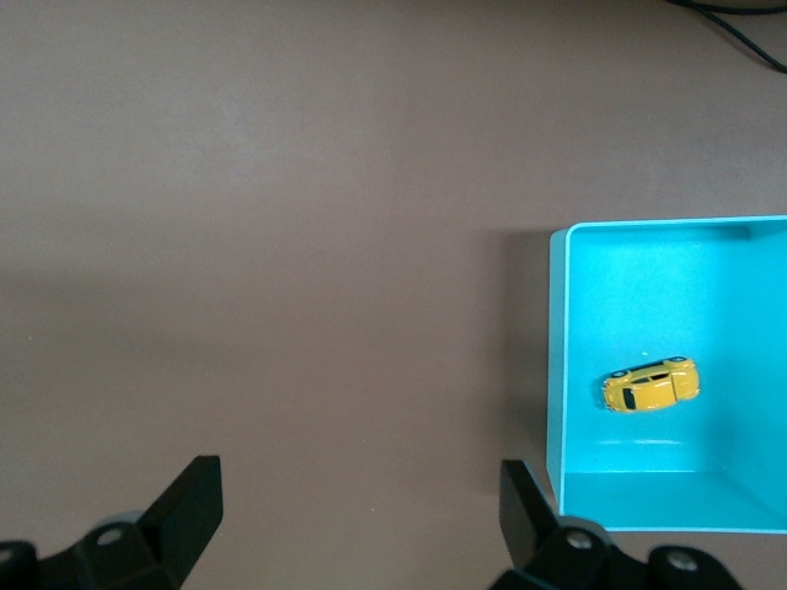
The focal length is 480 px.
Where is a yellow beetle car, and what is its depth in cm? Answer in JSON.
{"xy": [654, 386], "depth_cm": 53.1}
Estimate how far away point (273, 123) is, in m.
0.552
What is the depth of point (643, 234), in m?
0.541
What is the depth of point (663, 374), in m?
0.539
